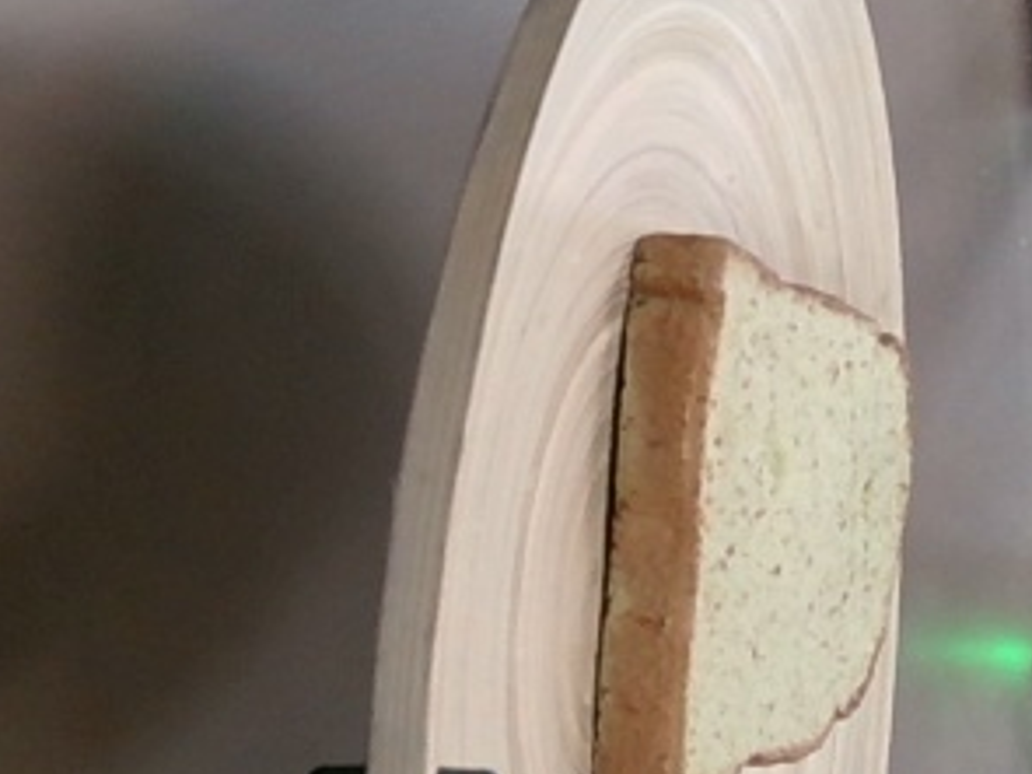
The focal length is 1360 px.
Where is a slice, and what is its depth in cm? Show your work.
Position in the image: (764, 394)
Edges: (738, 771), (775, 279)
Apparent span = sqrt((775 - 738)^2 + (771 - 279)^2) = 493 px
Actual span ≈ 10.2 cm
Distance = focal length * actual span / apparent span = 1360 * 10.2 / 493 = 28.1 cm
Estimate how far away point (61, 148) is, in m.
0.27
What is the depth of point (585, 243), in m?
0.24
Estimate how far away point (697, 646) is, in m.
0.26
